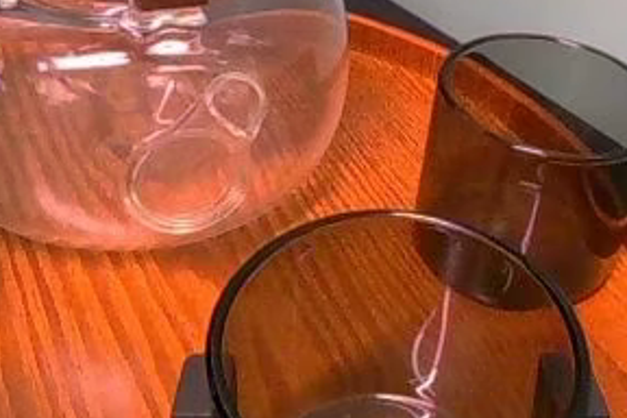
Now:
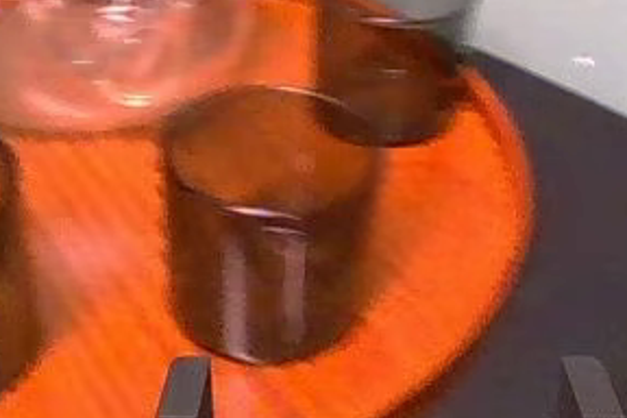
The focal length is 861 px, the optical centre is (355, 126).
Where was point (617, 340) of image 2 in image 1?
out of view
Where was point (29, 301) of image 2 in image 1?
out of view
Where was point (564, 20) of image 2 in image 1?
out of view
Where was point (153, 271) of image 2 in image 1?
out of view
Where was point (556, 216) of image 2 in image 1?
out of view
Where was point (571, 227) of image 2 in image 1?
out of view
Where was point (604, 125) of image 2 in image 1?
out of view
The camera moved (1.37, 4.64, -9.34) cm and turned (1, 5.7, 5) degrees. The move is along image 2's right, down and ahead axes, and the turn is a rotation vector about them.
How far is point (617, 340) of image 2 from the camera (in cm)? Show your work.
Match in image 1: out of view, so can't triangulate
Depth by eye ≈ 27.8 cm
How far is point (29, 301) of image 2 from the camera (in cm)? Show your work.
Match in image 1: out of view, so can't triangulate
Depth by eye ≈ 24.4 cm
